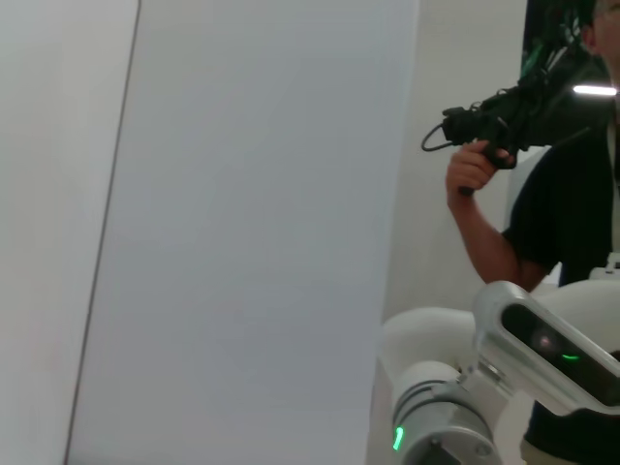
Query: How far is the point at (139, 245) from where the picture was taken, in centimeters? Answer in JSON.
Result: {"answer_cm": 81.1}
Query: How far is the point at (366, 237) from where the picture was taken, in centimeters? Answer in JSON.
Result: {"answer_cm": 79.9}
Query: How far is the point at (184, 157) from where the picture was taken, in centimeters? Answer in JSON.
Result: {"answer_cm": 82.4}
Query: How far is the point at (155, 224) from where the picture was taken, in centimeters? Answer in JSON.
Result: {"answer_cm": 81.4}
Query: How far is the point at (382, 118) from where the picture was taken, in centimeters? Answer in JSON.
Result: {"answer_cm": 81.9}
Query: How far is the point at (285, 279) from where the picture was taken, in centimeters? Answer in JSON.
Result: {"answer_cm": 79.5}
